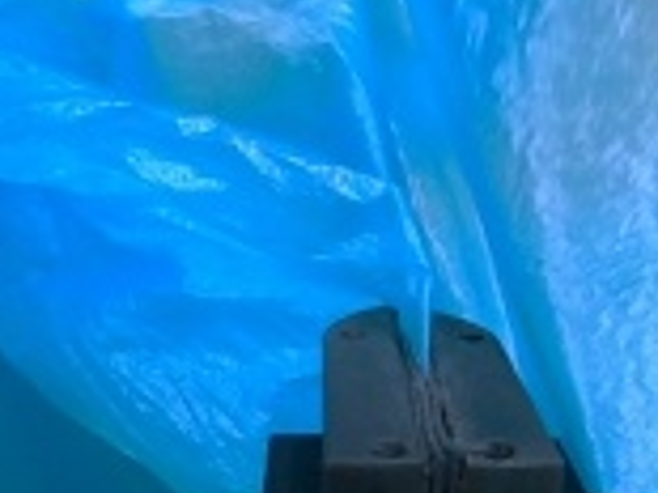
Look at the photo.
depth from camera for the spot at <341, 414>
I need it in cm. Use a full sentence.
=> In camera coordinates, the spot at <341, 414> has a depth of 8.8 cm.
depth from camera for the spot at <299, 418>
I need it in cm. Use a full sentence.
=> In camera coordinates, the spot at <299, 418> has a depth of 13.7 cm.
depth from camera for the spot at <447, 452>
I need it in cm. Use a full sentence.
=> In camera coordinates, the spot at <447, 452> has a depth of 8.4 cm.
